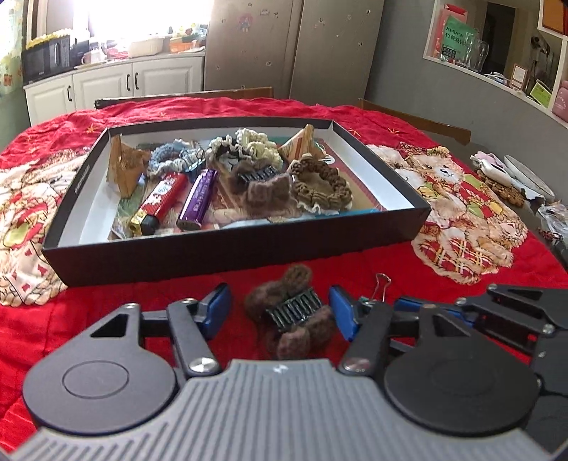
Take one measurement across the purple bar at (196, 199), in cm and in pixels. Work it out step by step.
True size ≈ 2.0 cm
Edges: (187, 196), (209, 204)
Apparent size = √((209 − 187)² + (204 − 196)²) = 23 px
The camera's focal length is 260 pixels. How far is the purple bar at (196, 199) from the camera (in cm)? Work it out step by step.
Distance from the camera = focal length × true size / apparent size = 260 × 2.0 / 23 = 22.6 cm
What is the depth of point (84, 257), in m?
0.136
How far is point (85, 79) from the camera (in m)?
1.141
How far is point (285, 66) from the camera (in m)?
1.181
